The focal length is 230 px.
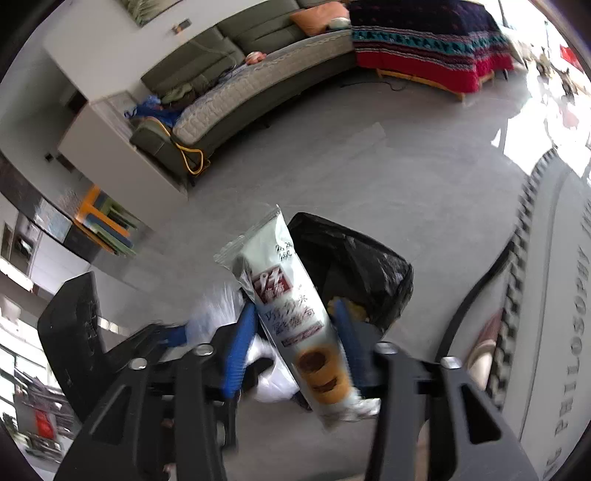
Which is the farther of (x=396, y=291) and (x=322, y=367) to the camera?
(x=396, y=291)

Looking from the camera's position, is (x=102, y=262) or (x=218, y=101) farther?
(x=102, y=262)

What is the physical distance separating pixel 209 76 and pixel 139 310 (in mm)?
1689

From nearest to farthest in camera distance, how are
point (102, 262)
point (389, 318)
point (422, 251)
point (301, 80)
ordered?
point (389, 318), point (422, 251), point (301, 80), point (102, 262)

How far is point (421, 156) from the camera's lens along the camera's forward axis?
2.516ft

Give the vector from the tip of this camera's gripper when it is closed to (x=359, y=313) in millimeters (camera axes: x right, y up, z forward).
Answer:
(152, -118, 392)

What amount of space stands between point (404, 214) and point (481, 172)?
0.393 meters

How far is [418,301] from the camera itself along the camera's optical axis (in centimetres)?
54.1

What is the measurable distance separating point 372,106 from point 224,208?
40.33 inches

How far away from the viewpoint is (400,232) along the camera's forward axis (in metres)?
0.663

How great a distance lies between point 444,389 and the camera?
0.173 ft

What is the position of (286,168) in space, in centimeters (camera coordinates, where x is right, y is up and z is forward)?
(-4.9, 40.1, 107.1)

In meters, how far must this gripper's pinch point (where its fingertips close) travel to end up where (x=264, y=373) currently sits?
0.048

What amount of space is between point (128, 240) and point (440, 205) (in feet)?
6.270

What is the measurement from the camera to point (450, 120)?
2.598ft

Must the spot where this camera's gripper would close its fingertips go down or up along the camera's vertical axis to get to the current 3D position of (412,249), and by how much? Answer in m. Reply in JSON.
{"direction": "up", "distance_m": 0.039}

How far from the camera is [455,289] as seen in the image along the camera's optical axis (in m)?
0.505

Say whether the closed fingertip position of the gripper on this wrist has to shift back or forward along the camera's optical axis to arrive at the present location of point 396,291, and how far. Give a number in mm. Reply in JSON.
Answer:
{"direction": "forward", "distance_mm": 254}

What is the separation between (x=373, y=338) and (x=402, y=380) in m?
0.030

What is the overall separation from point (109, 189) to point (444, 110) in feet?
6.437

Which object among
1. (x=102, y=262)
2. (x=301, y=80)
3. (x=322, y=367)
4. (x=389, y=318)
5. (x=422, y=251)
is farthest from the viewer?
(x=102, y=262)

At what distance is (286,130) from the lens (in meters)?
1.273

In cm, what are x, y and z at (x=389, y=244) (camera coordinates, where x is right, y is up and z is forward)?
(28.8, 1.8, 66.2)

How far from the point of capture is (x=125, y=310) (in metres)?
1.147

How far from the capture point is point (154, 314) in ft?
3.267

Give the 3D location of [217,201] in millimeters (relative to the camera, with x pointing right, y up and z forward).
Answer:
(-445, 269, 1200)

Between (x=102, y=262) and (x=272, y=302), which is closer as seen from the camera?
(x=272, y=302)
